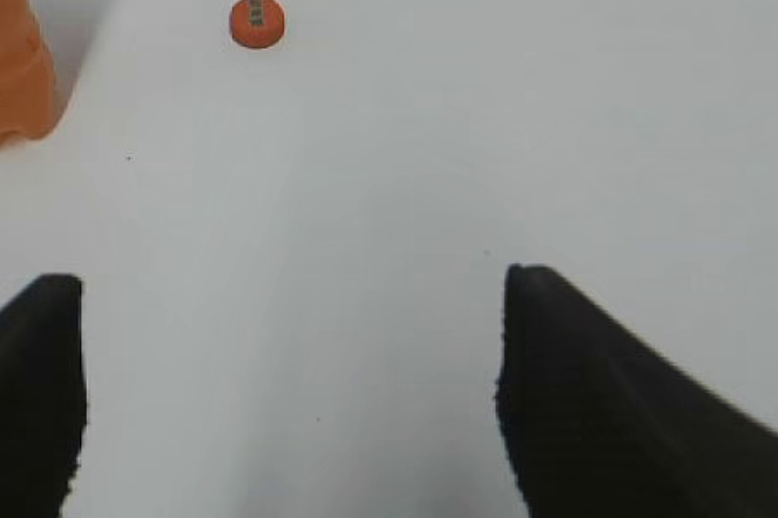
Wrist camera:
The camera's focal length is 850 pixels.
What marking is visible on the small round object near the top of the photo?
Dark printed characters
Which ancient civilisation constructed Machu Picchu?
Machu Picchu was constructed by the Inca civilisation.
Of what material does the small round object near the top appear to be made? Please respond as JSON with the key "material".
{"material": "plastic"}
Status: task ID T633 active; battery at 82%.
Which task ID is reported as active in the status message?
T633
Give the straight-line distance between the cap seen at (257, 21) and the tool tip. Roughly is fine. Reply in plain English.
35cm, roughly.
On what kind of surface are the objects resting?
A plain, smooth white surface
